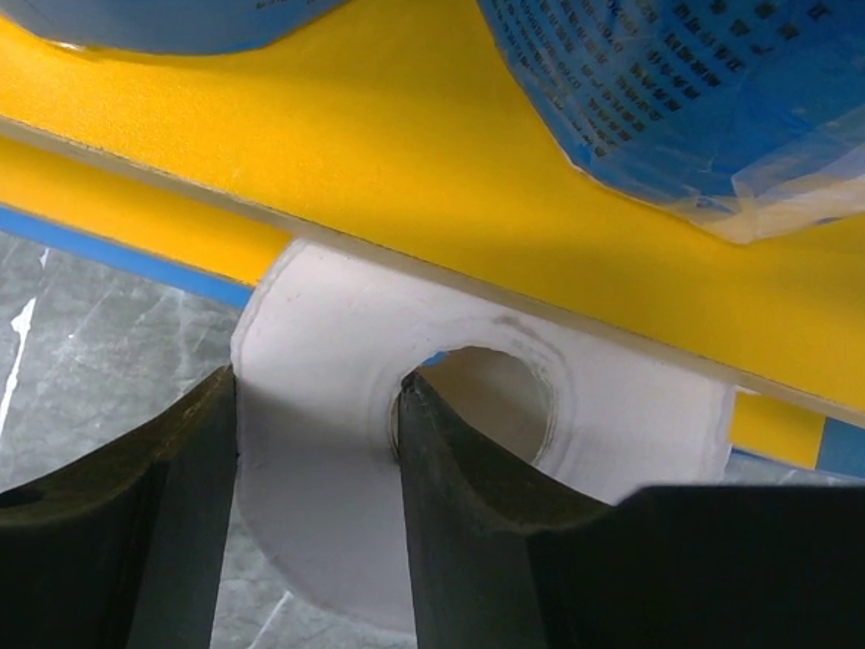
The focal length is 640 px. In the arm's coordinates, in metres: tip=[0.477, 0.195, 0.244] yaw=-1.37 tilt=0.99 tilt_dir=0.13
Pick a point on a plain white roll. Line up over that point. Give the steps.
Plain white roll: at (345, 322)
Spot straight below the gripper: (317, 383)
Offset right in the picture ≈ 0.006 m
Offset up in the picture ≈ 0.013 m
Picture right, in the arm's axes = (cos(yaw), sin(yaw)) = (cos(-1.37), sin(-1.37)) = (0.199, -0.980)
Picture up, in the arm's axes = (-sin(yaw), cos(yaw)) = (0.980, 0.199)
Move = offset right · picture right + offset up · picture up = 0.006 · (0.199, -0.980) + 0.013 · (0.980, 0.199) = (0.014, -0.003) m
Goal = tip + move = (0.477, 0.195) + (0.014, -0.003) = (0.491, 0.192) m
Distance to move = √(0.014² + (-0.003)²) = 0.014 m
Lined up before moving (within 0.02 m)? 0.014 < 0.02, so yes
